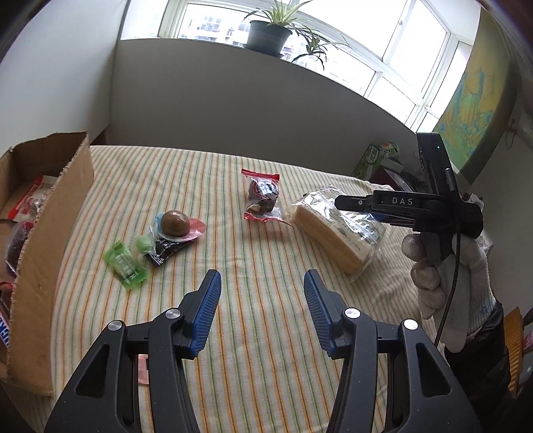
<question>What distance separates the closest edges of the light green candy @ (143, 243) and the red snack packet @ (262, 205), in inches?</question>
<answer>4</answer>
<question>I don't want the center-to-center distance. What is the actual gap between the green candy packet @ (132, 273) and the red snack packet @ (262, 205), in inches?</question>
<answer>4</answer>
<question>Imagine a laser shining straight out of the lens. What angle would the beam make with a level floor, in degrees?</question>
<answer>41</answer>
